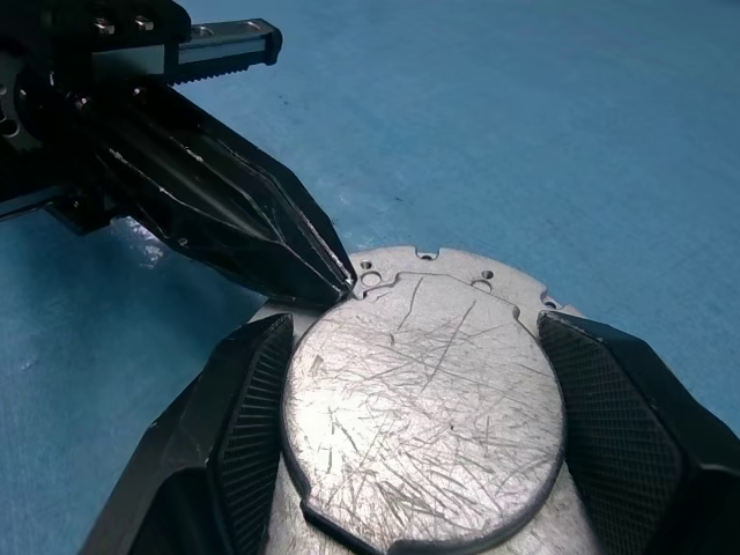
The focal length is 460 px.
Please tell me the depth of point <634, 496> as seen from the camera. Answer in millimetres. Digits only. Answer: 67
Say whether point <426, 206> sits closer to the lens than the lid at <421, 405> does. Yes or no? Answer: no
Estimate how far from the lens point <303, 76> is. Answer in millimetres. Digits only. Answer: 277
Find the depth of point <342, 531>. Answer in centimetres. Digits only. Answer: 6.9
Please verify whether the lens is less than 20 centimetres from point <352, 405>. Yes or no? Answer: yes
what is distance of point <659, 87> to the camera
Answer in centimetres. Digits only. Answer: 28.8
